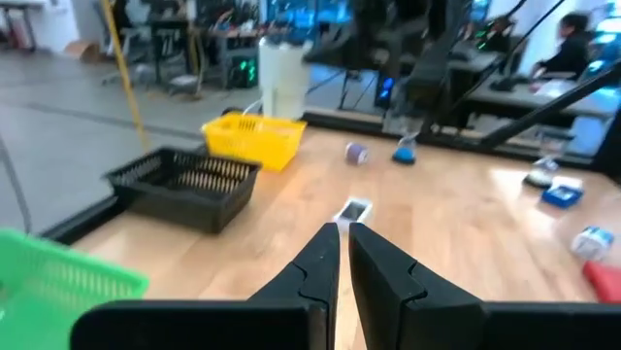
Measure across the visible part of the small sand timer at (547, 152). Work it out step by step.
Physical span ≈ 9.8 cm
Opposite edges: (532, 184), (558, 129)
Apparent span = √((558 − 532)² + (184 − 129)²) = 61 px
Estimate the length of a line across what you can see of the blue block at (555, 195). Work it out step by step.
Physical span ≈ 5.4 cm
Opposite edges: (542, 192), (578, 200)
Apparent span = √((578 − 542)² + (200 − 192)²) = 37 px
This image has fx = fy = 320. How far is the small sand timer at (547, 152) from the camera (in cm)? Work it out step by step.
Distance from the camera = focal length × physical span / apparent span = 320 × 9.8 / 61 = 51.4 cm
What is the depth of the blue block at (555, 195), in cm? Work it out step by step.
Distance from the camera = focal length × physical span / apparent span = 320 × 5.4 / 37 = 46.7 cm
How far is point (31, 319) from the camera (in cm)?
24.3
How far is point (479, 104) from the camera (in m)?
0.903
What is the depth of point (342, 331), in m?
0.260
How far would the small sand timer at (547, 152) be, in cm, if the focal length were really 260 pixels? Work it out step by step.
Distance from the camera = focal length × physical span / apparent span = 260 × 9.8 / 61 = 41.8 cm
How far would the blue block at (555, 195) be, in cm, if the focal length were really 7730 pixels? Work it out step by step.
Distance from the camera = focal length × physical span / apparent span = 7730 × 5.4 / 37 = 1128.2 cm
